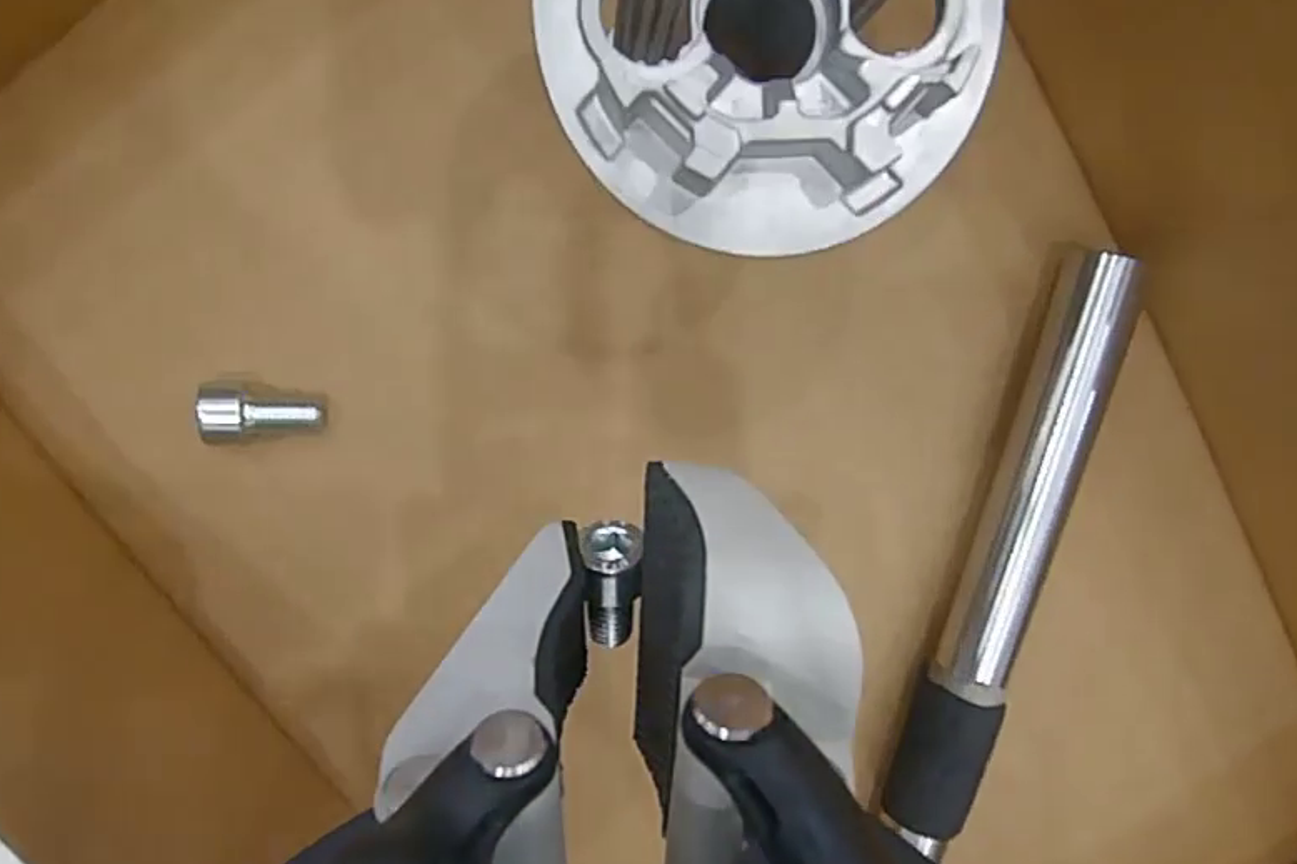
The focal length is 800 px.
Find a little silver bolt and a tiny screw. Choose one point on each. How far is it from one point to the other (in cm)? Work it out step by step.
Little silver bolt: at (255, 416), depth: about 15.7 cm
Tiny screw: at (610, 581), depth: about 11.8 cm
Difference across the image: about 7.7 cm
Depth difference = 15.7 - 11.8 = 3.9 cm
Distance = sqrt(difference across the image^2 + depth difference^2) = sqrt(7.7^2 + 3.9^2) = 8.6 cm
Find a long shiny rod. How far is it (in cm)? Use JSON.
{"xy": [1036, 476], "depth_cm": 15.8}
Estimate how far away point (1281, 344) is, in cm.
13.5
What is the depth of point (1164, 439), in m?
0.170
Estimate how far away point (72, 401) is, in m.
0.158
